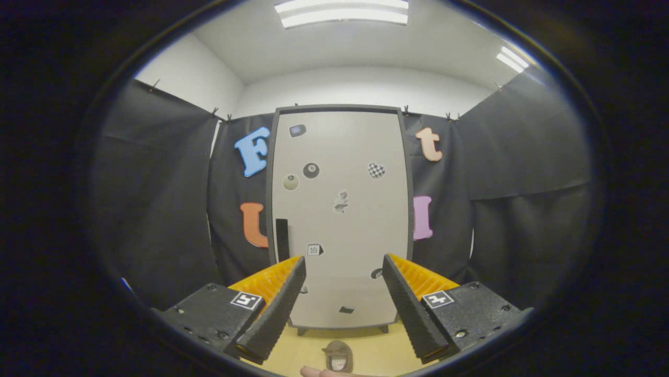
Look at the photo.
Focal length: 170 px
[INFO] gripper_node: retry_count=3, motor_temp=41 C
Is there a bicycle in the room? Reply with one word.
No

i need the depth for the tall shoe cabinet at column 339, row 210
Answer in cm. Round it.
42 centimeters

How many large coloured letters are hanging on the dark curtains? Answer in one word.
Four

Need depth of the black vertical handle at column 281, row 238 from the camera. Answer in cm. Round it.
40 centimeters

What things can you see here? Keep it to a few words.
Pale cabinet, stickers, coloured letters, black curtains, gripper jaws, ceiling lights

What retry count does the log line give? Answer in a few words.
3 retries

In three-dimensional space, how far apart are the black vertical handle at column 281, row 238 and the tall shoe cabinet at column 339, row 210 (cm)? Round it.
17 centimeters

